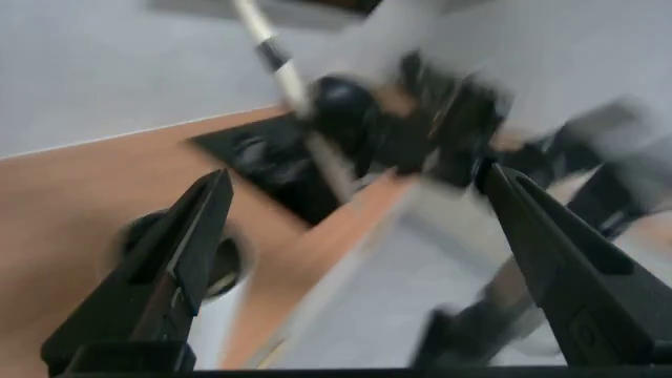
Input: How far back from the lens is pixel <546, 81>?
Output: Roughly 1547 millimeters
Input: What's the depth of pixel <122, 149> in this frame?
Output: Roughly 806 millimeters
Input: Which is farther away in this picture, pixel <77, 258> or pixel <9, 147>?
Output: Pixel <9, 147>
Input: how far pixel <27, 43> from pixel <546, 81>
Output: Roughly 1795 millimeters
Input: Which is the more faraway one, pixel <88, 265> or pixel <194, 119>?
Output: Pixel <194, 119>
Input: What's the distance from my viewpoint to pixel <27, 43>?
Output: Roughly 581 millimeters
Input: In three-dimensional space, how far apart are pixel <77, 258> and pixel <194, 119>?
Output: Roughly 618 millimeters
